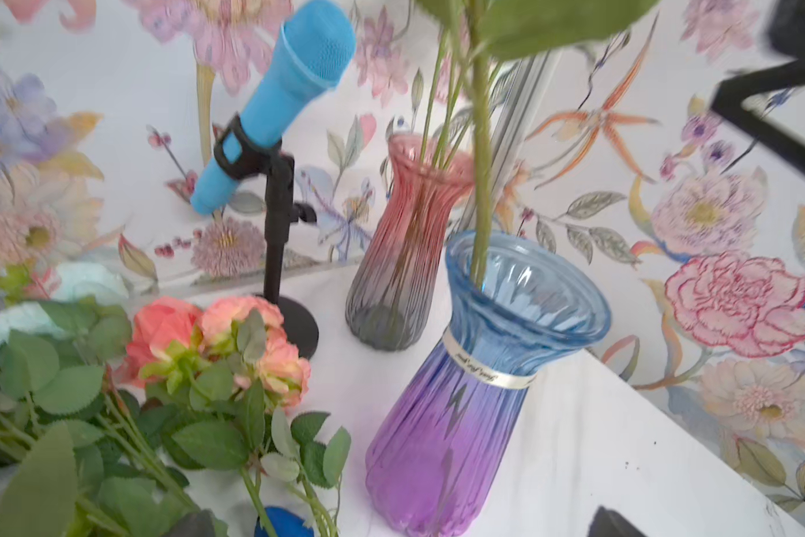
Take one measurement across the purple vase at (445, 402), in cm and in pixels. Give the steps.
Actual size ~ 22.5 cm
Endpoints: (373, 505), (551, 253)
Size in the image = sqrt((551 - 373)**2 + (505 - 253)**2) = 309 px
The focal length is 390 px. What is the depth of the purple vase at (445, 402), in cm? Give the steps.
Depth = focal length * actual size / size in the image = 390 * 22.5 / 309 = 28.4 cm
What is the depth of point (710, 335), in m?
0.547
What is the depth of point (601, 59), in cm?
57.7
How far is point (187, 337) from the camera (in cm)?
33.8
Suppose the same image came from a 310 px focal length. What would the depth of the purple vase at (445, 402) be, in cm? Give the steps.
Depth = focal length * actual size / size in the image = 310 * 22.5 / 309 = 22.6 cm
